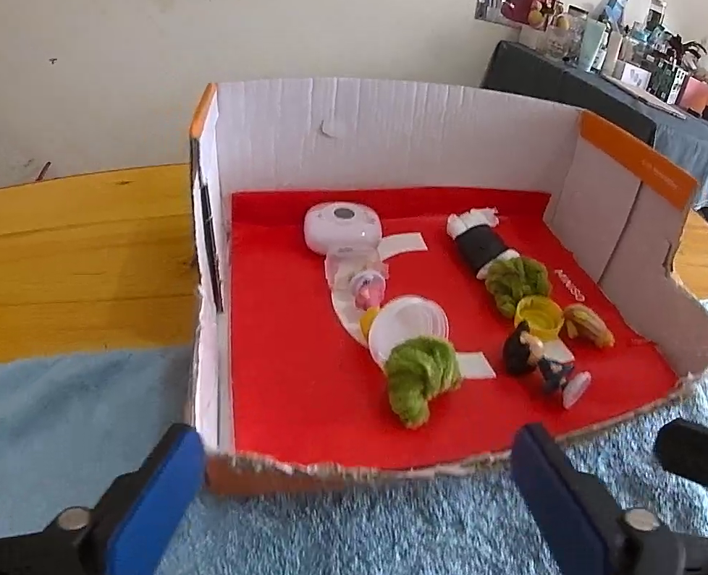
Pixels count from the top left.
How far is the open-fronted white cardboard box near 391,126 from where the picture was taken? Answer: 29.4 centimetres
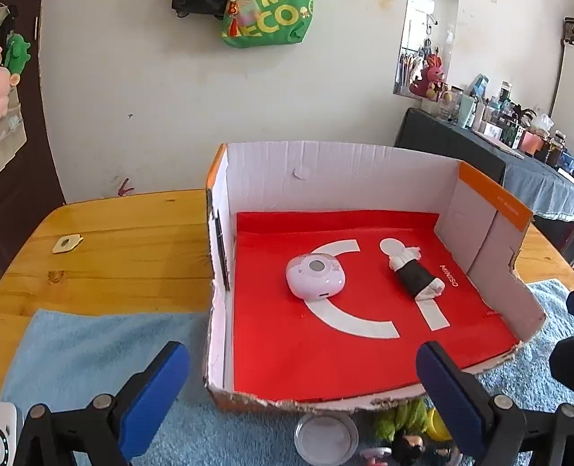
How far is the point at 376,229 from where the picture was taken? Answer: 32.8 centimetres
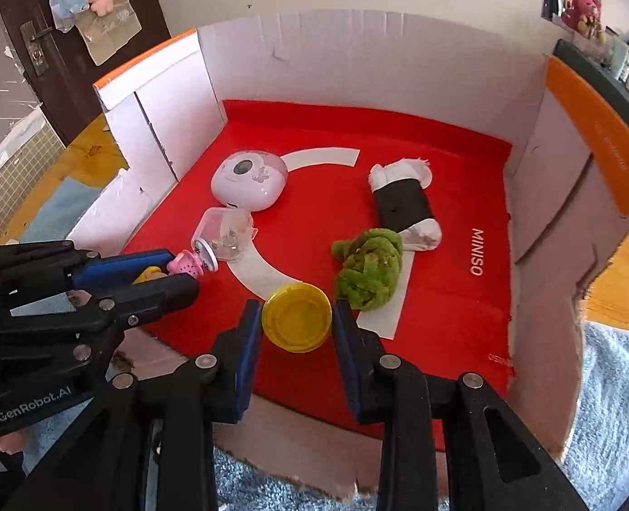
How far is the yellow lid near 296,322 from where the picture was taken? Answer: 12.1 centimetres
